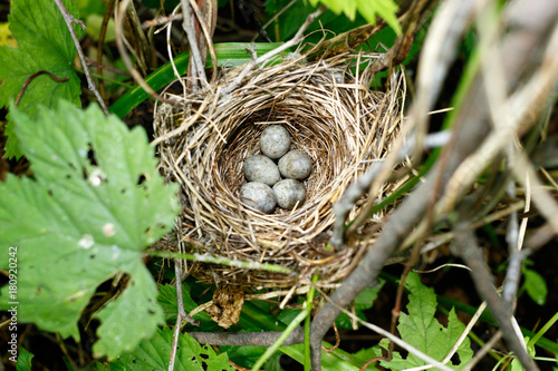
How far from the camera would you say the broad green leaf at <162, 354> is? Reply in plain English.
Close to 275 mm.
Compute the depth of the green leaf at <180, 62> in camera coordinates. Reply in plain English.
It's 287 mm away.
